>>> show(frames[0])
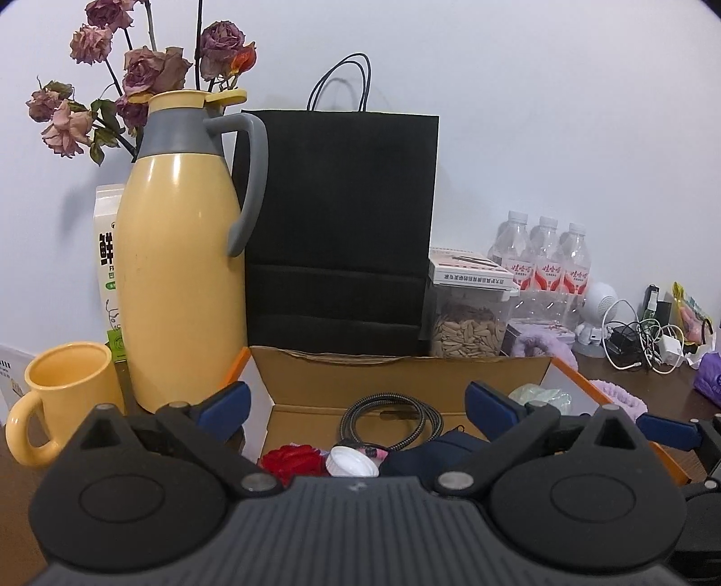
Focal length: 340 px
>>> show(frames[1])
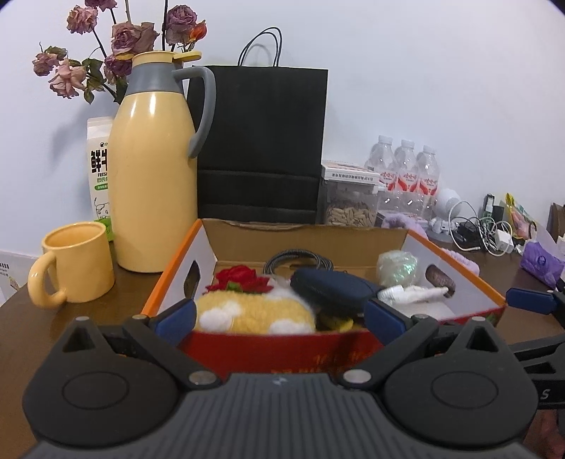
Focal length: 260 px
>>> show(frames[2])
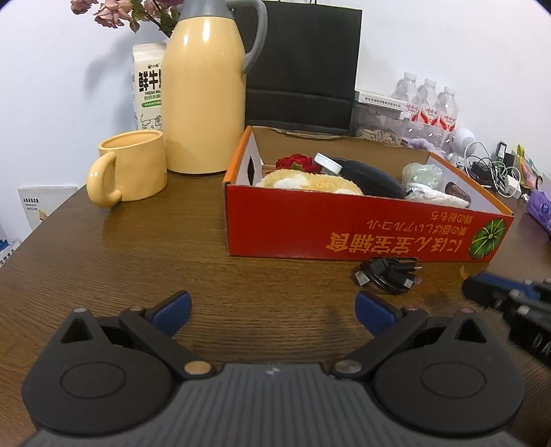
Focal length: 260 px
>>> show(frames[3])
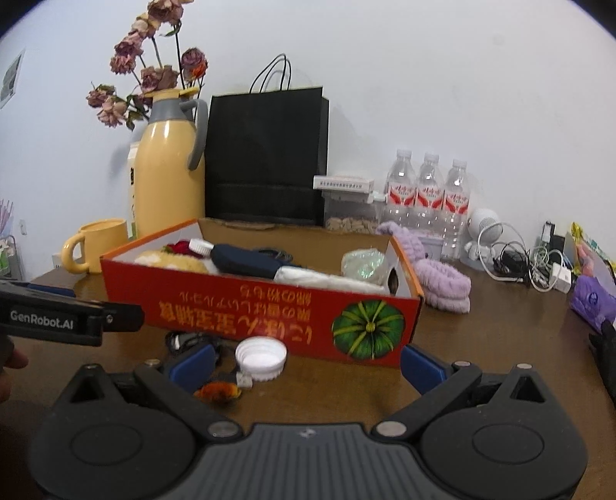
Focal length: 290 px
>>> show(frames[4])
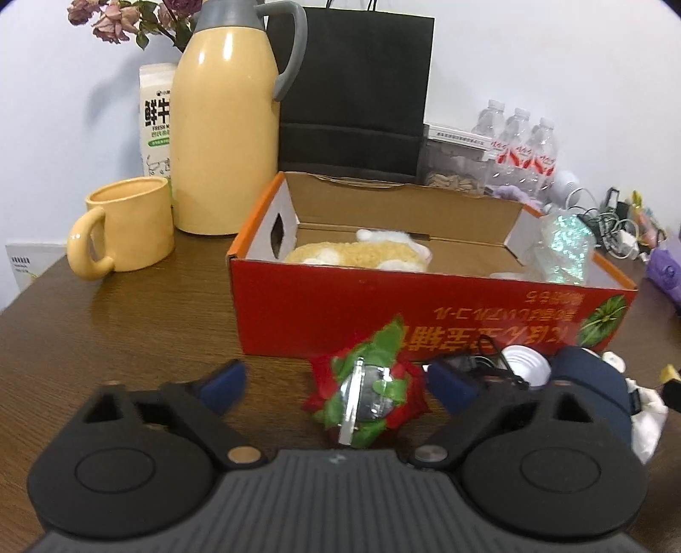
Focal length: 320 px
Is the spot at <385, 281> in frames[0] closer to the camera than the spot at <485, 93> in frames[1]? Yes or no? Yes.
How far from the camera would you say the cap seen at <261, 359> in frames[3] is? 21.8cm.
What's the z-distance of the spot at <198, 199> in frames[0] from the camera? 25.4cm.
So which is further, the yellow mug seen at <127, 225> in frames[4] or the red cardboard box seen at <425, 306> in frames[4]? The yellow mug.
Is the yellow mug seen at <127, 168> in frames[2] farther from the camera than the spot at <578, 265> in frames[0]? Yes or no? No.
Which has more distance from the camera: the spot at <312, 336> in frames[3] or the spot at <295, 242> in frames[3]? The spot at <295, 242> in frames[3].
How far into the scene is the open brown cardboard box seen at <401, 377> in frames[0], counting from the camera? 31.9cm.
